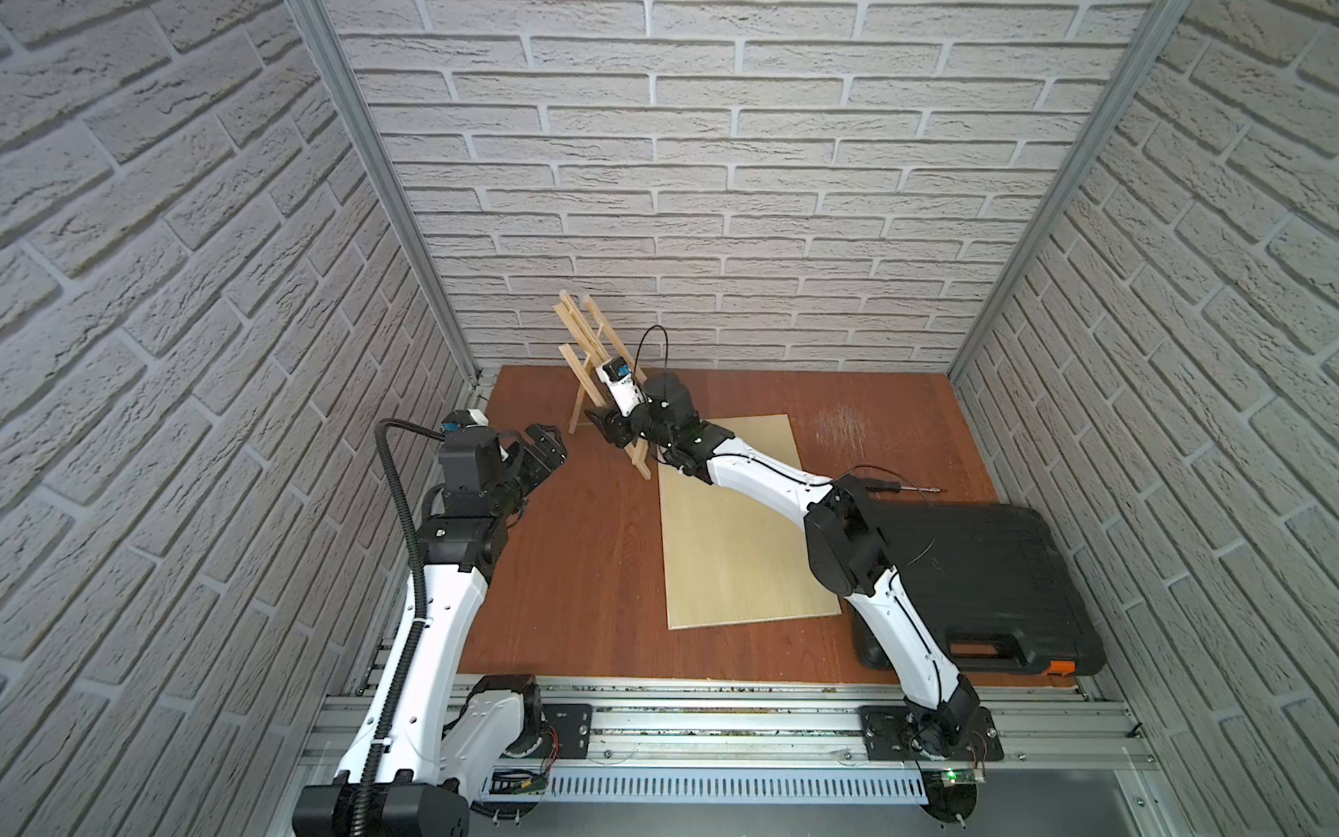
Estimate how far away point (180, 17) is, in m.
0.539
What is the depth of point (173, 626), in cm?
54.0
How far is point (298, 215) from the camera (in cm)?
70.3
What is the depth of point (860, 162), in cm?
88.5
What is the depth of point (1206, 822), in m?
0.666
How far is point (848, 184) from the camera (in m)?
0.916
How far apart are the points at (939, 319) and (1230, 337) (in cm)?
55.3
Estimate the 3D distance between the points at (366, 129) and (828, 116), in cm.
75.2
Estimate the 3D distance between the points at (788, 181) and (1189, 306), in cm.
61.2
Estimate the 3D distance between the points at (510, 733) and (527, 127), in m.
0.901
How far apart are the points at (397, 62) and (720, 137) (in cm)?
50.9
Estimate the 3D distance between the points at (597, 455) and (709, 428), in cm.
38.6
